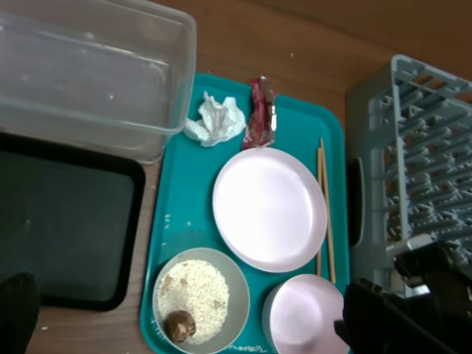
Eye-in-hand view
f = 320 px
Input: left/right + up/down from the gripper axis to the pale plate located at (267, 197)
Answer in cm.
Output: 11.4 centimetres right; 17.2 centimetres down.
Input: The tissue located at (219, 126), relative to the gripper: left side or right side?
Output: Right.
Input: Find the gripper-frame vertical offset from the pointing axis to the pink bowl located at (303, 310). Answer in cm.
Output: 29.3 centimetres down.
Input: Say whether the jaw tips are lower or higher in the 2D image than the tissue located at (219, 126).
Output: Lower.
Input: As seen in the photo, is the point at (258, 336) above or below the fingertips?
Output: Below.
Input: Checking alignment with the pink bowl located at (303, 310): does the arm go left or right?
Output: Right.
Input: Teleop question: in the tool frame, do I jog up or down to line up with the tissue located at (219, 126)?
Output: Down.
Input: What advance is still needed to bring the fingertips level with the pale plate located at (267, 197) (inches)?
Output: 14.1 inches.
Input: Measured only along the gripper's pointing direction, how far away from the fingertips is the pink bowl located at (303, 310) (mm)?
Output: 251 millimetres.
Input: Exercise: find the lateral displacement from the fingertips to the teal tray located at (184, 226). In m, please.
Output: 0.012 metres left.
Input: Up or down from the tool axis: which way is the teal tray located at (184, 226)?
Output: Down.
